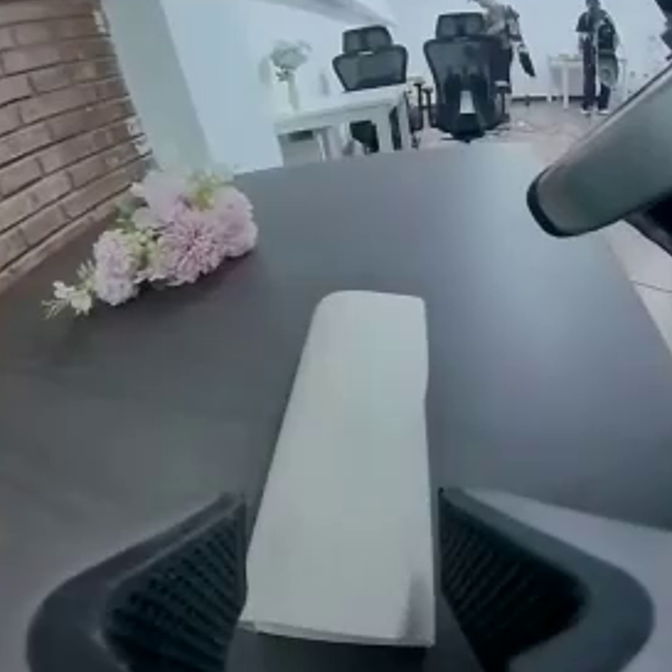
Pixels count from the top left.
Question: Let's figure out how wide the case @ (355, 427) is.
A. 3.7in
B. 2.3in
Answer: B.

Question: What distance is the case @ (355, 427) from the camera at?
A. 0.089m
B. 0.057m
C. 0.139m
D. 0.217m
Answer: C.

